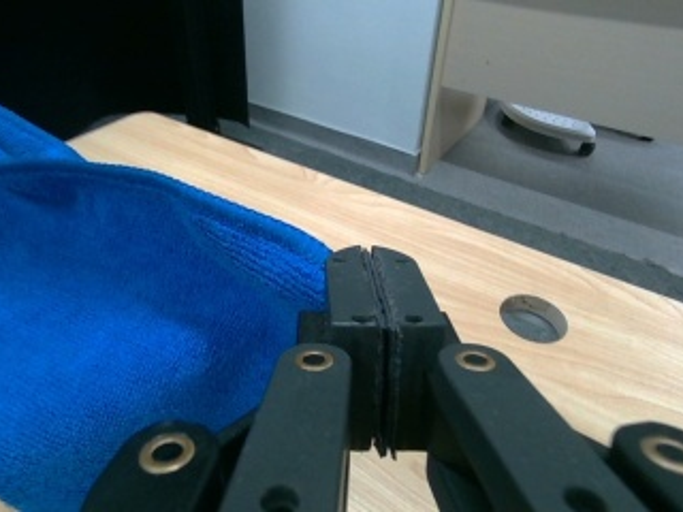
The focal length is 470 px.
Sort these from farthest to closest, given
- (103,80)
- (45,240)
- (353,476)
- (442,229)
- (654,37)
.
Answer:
(103,80), (654,37), (442,229), (353,476), (45,240)

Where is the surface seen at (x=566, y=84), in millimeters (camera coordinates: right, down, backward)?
(607, -464, -1266)

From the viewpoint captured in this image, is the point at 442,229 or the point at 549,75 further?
the point at 549,75

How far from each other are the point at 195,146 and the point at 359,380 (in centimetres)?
53.0

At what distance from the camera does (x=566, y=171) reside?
1.684 m

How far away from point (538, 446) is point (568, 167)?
1.874 meters

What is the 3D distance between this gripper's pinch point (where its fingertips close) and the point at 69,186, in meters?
0.108

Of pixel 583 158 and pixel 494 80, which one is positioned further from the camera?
pixel 583 158

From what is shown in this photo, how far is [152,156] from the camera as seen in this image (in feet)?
1.740

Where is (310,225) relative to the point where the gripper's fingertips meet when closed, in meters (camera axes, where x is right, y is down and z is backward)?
(-0.035, -0.036, -0.327)

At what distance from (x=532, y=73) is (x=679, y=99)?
35.2 cm

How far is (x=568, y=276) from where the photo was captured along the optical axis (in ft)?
1.308

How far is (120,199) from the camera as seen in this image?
0.474 feet

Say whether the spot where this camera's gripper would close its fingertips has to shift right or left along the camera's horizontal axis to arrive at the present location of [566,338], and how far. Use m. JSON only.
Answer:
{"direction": "right", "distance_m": 0.161}

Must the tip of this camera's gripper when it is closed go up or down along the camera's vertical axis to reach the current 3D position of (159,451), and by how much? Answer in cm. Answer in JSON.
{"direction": "down", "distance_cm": 1.7}

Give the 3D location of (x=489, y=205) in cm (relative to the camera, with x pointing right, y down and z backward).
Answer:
(47.7, -16.2, -151.3)

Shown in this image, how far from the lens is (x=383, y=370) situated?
8.1cm

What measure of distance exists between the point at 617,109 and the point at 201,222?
1396mm

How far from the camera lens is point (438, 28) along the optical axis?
1.357 meters

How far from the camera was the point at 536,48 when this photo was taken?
1260mm

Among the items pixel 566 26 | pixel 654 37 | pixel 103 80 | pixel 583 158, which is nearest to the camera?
pixel 654 37

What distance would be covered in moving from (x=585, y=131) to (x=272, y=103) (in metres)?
1.196

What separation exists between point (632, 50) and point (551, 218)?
504mm

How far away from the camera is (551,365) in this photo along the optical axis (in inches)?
12.85

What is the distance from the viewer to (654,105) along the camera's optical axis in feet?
3.876

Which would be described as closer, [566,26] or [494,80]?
[566,26]

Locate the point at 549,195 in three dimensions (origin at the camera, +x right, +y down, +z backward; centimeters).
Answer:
(69.5, -20.4, -157.1)
